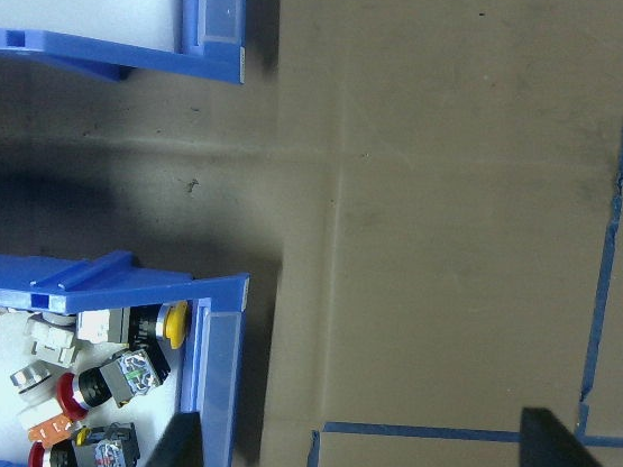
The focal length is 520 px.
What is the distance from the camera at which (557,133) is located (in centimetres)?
41.9

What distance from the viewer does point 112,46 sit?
0.312 m

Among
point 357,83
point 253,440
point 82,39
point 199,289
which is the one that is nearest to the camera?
point 82,39

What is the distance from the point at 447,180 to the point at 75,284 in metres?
0.288

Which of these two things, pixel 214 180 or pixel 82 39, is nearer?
pixel 82 39

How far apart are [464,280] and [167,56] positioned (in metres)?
0.289

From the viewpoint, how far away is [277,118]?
421 mm

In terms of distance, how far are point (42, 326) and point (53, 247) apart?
0.235 ft

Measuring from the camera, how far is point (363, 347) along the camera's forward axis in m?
0.451

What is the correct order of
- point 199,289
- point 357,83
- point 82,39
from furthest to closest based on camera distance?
1. point 357,83
2. point 199,289
3. point 82,39

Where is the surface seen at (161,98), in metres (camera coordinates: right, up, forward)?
(-0.121, 0.109, 0.420)

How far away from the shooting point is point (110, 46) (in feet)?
1.019

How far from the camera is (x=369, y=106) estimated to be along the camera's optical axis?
1.372ft

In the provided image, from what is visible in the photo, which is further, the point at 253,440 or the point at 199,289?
the point at 253,440

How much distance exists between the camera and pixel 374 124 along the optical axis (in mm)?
420

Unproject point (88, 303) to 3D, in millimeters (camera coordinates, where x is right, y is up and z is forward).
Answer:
(-136, -43, 318)

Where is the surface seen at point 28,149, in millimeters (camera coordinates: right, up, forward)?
(-231, 68, 429)

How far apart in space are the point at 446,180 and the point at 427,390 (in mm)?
185

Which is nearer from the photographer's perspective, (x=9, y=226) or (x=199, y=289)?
(x=199, y=289)

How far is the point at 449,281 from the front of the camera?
44.0 cm

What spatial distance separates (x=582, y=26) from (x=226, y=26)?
278mm

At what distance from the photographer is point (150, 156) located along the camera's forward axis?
428 mm

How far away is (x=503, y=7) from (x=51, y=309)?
0.390 meters
